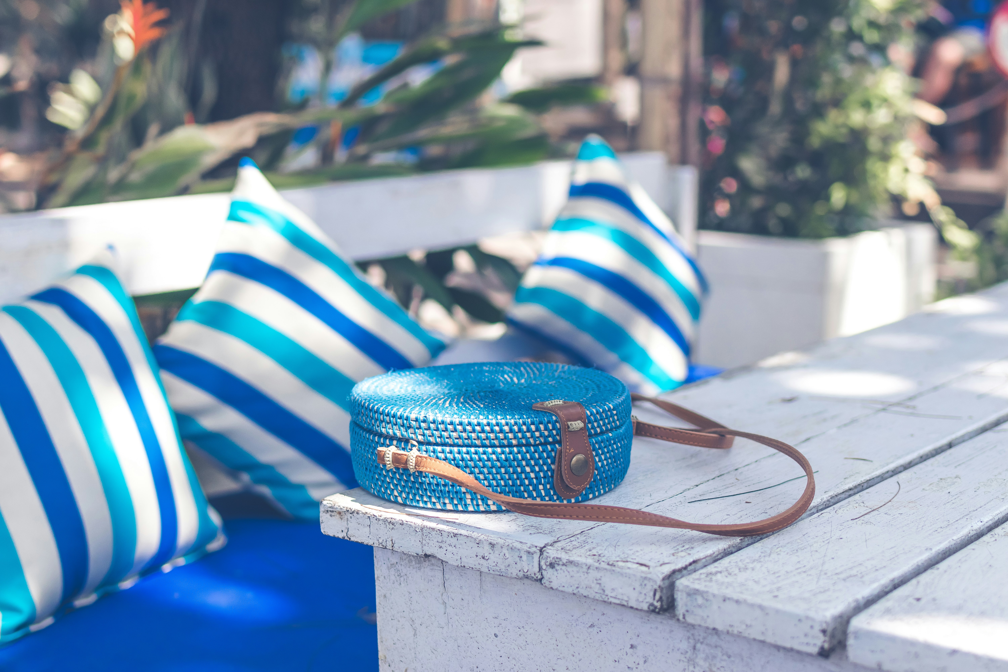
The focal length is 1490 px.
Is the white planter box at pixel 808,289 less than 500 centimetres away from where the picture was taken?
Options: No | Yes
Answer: Yes
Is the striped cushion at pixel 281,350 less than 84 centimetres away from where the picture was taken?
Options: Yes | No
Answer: No
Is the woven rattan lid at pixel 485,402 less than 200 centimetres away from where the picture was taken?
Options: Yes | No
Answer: Yes
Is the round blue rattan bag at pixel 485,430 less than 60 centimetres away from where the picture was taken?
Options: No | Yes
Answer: No
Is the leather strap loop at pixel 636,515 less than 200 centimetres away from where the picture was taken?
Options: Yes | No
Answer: Yes
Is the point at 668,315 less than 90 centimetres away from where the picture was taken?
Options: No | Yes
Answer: No
